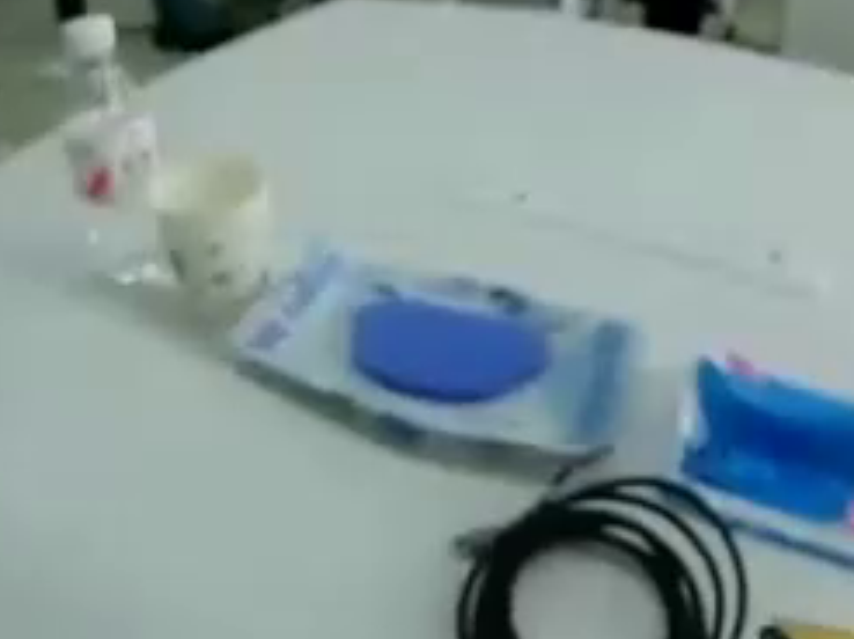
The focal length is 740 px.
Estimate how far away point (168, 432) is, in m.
0.37
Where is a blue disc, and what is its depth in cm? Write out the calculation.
Location: (435, 352)
Edges: (353, 337), (541, 371)
Span in pixels = √((541 − 353)² + (371 − 337)²) = 191 px
Physical span ≈ 10.2 cm
Depth = focal length × physical span / span in pixels = 740 × 10.2 / 191 = 39.5 cm
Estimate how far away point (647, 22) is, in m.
2.40
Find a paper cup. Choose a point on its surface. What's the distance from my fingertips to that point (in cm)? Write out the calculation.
Where the fingertips would meet: pixel (384, 619), depth ≈ 12.8 cm
Paper cup: pixel (213, 203), depth ≈ 43.4 cm
Forward = object depth − fingertip depth = 43.4 − 12.8 = 30.6 cm
Right of the fingertips ≈ -7.7 cm
Down from the fingertips ≈ -12.5 cm
Distance = √(forward² + right² + down²) = √(30.6² + (-7.7)² + (-12.5)²) = 33.9 cm
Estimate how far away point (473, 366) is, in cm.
37.0
